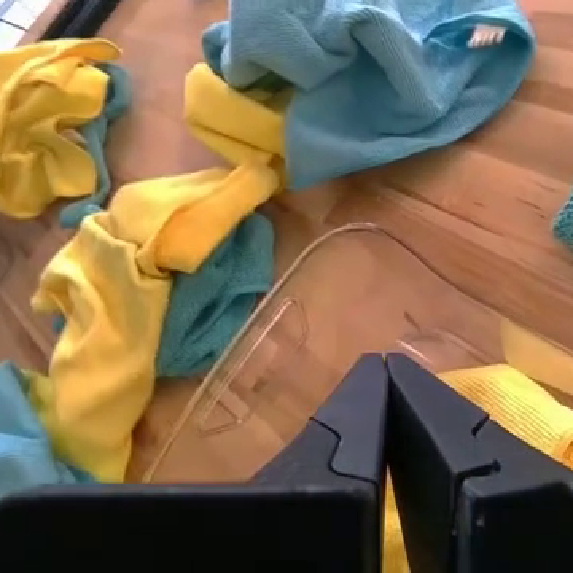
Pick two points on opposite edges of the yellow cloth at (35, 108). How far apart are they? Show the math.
Physical span: about 17.4 cm
Endpoints: (16, 217), (48, 41)
Span in the image = sqrt((48 - 16)^2 + (217 - 41)^2) = 179 px
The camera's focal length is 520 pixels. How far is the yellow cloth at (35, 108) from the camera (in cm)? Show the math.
Distance = focal length * physical span / span in the image = 520 * 17.4 / 179 = 50.5 cm
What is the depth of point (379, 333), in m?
0.321
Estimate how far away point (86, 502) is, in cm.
3.4
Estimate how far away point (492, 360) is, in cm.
28.5
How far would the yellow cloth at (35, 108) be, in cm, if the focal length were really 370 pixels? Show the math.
Distance = focal length * physical span / span in the image = 370 * 17.4 / 179 = 36.0 cm
